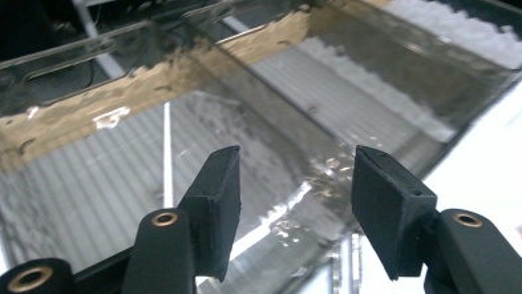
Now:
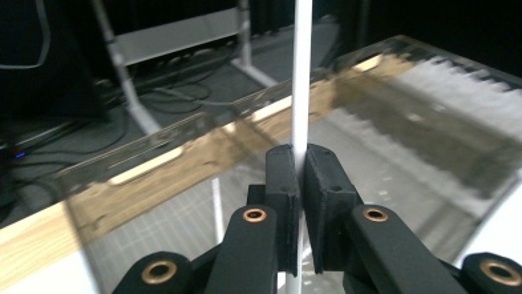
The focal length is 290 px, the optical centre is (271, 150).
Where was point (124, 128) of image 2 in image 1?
[90, 77]
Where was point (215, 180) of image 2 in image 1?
[168, 105]
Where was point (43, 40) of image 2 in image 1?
out of view
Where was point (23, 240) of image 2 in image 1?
out of view
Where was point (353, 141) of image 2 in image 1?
[326, 71]
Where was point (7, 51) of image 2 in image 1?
out of view
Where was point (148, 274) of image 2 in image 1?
on the gripper
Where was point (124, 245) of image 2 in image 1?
[56, 171]
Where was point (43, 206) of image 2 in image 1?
hidden
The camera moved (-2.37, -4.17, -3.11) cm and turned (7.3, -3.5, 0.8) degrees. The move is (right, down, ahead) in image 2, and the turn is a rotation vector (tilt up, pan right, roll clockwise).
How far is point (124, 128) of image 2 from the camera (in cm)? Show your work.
Match in image 1: (90, 77)
Lens distortion: small
With the camera's turn undone = (90, 77) rotated by (-7.3, 3.5, -0.8) degrees = (117, 119)
Shift in y = 119 - 128 = -9 px, too small to triangulate
Depth ≈ 143.5 cm
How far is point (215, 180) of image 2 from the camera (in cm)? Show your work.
Match in image 1: (168, 105)
Lens distortion: small
With the camera's turn undone = (168, 105) rotated by (-7.3, 3.5, -0.8) degrees = (188, 144)
Shift in y = 144 - 180 = -36 px
Pixels from centre = 144 - 150 = -6 px
Depth = (focal length * move down - pixels from centre * move ahead) / shift = (290 * (-4.17) - (-6) * (-3.11)) / (-36) = (-1209.3 - 18.66) / (-36) = -1227.96 / (-36) = 34.1 cm
